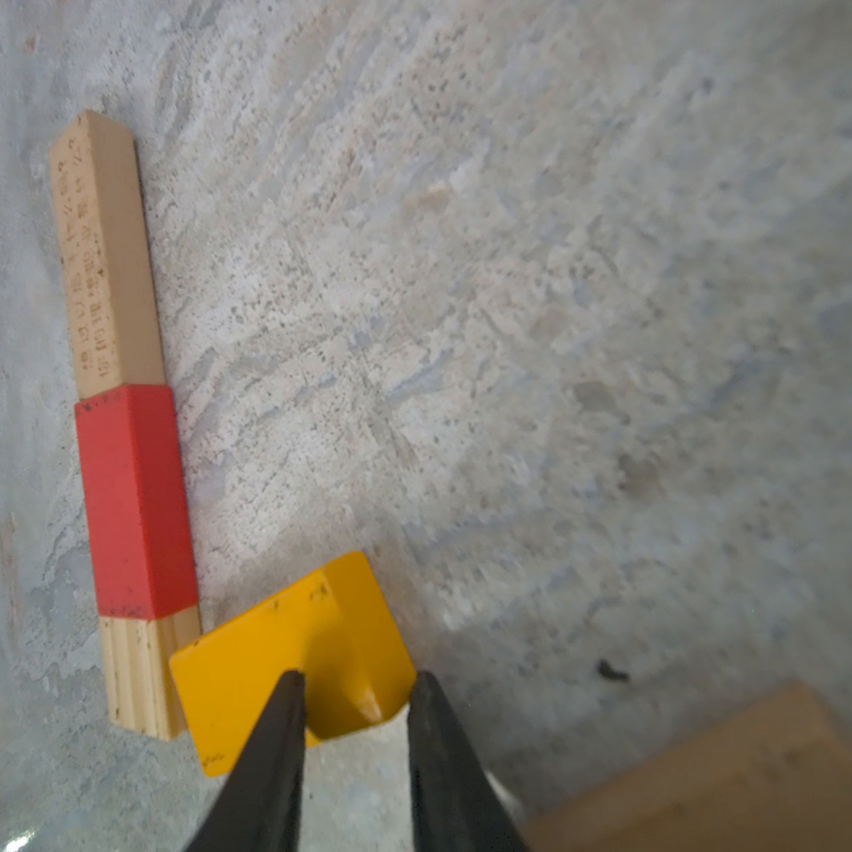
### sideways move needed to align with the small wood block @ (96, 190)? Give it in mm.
76 mm to the left

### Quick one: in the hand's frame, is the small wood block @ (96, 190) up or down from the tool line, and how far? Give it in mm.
83 mm up

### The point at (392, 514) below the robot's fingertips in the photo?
No

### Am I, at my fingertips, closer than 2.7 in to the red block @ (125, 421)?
No

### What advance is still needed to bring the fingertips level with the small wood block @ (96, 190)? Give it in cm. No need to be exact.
Around 8 cm

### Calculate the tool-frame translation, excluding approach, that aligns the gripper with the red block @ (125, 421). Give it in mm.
65 mm to the left, 31 mm up

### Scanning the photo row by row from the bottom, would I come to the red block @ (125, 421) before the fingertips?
No

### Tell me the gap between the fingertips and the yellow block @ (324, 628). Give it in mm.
Around 17 mm

